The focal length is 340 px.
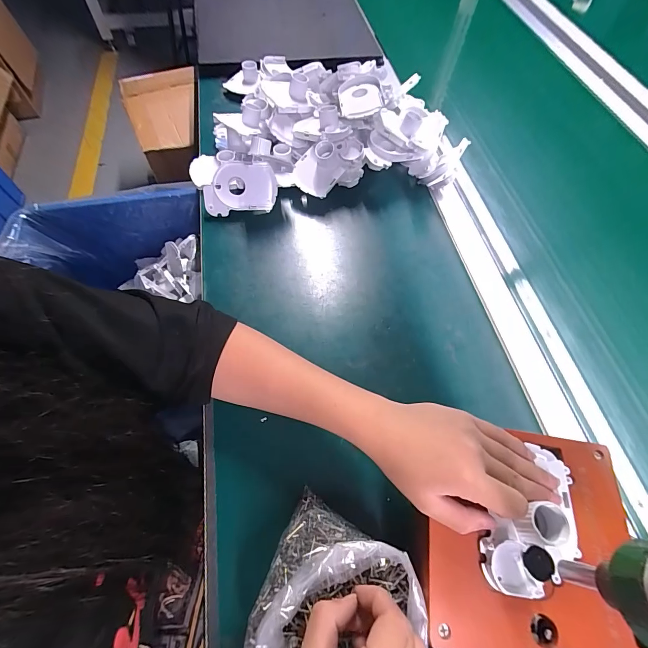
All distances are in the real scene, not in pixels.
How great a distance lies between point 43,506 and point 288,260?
34.5 centimetres

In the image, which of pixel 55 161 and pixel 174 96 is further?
pixel 55 161

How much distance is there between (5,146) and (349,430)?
1.84 meters

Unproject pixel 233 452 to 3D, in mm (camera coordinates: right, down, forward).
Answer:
(-91, 130, 340)

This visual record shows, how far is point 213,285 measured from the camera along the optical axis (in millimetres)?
429

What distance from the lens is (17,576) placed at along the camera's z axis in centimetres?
15.6

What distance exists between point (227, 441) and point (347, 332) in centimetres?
18.0

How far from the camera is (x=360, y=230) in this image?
48.4 cm

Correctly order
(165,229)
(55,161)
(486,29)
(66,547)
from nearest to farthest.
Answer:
(66,547)
(165,229)
(486,29)
(55,161)

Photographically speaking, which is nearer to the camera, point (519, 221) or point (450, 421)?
point (450, 421)

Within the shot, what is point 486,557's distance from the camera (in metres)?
0.24

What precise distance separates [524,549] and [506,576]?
0.074 ft

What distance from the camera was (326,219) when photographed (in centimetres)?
50.1

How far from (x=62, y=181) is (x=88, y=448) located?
2009 mm

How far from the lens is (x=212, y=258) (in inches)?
17.50

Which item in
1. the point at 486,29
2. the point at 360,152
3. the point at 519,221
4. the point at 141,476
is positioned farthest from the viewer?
the point at 486,29

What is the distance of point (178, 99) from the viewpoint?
102.8 cm

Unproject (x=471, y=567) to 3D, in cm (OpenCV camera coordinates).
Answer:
(10.6, 17.4, 24.1)

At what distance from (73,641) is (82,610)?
0.039ft

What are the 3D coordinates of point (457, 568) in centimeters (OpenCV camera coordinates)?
(9.6, 17.4, 24.1)

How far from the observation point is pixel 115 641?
0.18m

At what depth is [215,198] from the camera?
472mm

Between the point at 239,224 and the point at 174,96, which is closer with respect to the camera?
the point at 239,224
